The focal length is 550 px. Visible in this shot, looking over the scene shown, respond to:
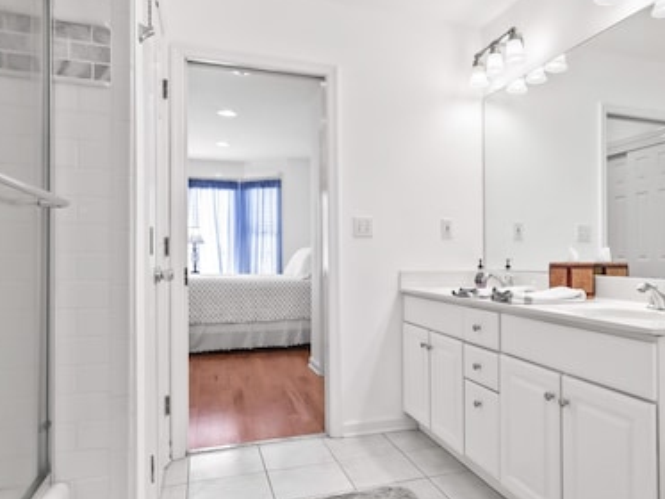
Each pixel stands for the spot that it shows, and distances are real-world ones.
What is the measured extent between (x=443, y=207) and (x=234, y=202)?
19.4ft

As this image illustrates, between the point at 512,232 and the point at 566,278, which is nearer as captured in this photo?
the point at 566,278

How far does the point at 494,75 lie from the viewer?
9.65ft

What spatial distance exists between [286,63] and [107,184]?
1.62 meters

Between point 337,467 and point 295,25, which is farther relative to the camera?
point 295,25

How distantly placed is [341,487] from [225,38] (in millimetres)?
2217

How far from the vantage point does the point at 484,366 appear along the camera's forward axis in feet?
6.72

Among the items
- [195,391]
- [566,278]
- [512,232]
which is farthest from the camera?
[195,391]

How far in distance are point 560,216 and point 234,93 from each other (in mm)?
3616

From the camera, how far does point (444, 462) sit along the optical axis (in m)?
2.47

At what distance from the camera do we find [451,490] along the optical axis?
7.01 ft

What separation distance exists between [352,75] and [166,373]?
1787 millimetres

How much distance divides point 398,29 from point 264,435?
7.76 feet

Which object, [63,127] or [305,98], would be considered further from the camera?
[305,98]

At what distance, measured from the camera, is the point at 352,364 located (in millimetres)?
2966

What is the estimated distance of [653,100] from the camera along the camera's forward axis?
6.36ft

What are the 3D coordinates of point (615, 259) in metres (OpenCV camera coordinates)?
(1.18, 0.04, 2.14)

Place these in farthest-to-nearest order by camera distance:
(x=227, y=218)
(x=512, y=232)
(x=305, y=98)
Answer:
1. (x=227, y=218)
2. (x=305, y=98)
3. (x=512, y=232)

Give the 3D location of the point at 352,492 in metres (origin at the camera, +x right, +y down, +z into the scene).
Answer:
(0.08, 0.99, 2.18)

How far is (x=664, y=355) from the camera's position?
3.90ft

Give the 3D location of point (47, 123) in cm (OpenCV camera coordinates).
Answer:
(-72, -32, 157)

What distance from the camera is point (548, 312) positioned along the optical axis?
1617 mm

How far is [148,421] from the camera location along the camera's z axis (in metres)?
1.98
